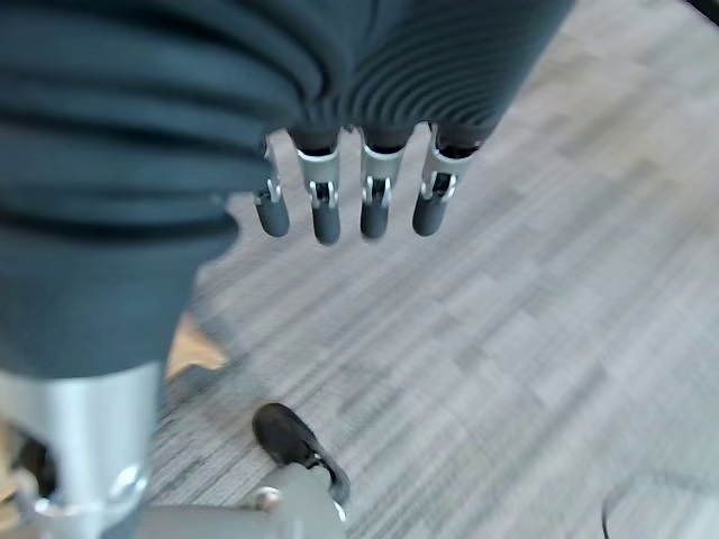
What's the as-the-crow-flies distance from the point at (443, 279) to the point at (73, 487)? Answer in millimetres. Number only.
Answer: 662
Which one is deeper in the image, the point at (230, 271) or the point at (314, 84)?
Answer: point at (230, 271)
Check: the point at (443, 279) nearer than 900 millimetres to camera?
Answer: Yes.
